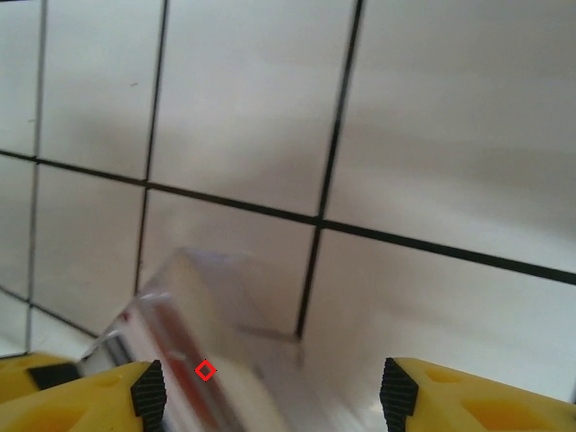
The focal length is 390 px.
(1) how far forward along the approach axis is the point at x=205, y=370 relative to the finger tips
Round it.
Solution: 3 cm ahead.
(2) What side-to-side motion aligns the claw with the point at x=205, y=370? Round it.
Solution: About 2 cm left, I think.
